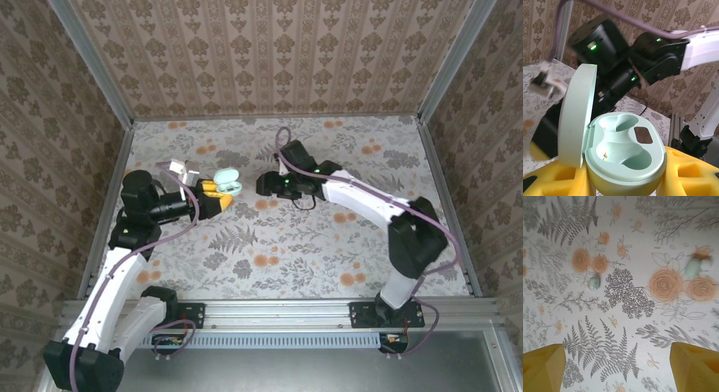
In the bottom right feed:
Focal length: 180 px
How far must I translate sideways so my jaws align with the pale earbud at <594, 282>? A rough figure will do.
Answer:
Left 3 centimetres
How far forward must the end effector still travel before its fingertips draw even with the pale earbud at <594, 282>? A rough figure will do.
Answer:
18 centimetres
